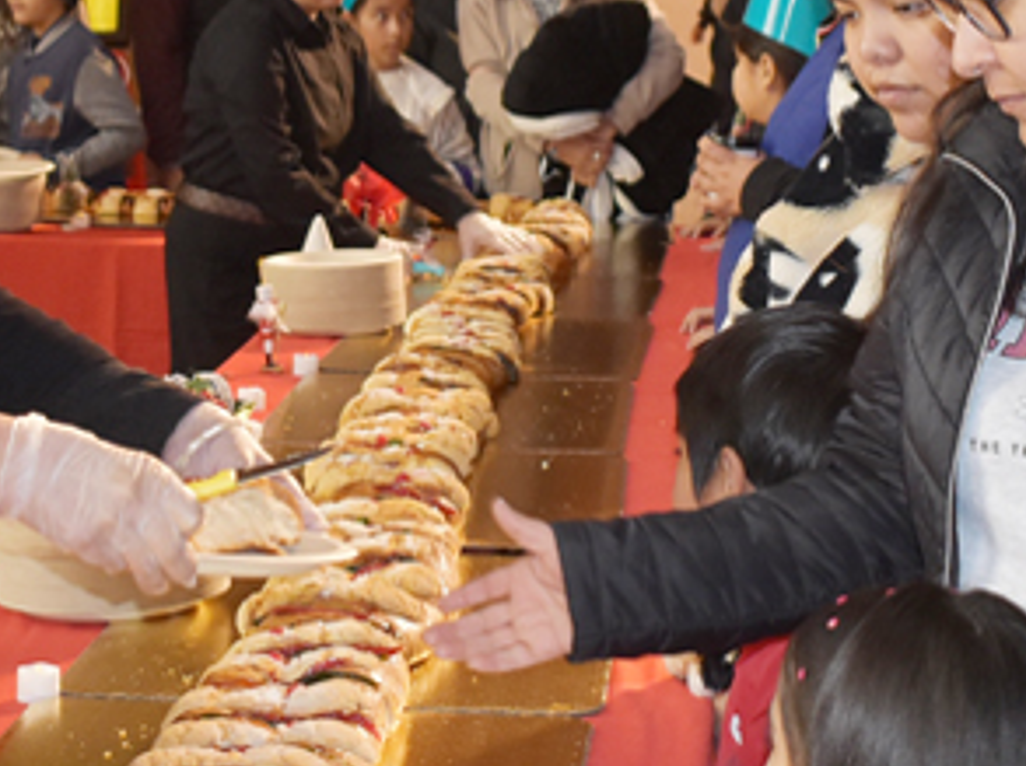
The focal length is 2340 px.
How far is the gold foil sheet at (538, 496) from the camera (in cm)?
321.9
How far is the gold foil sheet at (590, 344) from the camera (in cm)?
430.9
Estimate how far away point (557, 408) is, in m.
3.695
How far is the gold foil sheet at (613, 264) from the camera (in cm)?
523.8
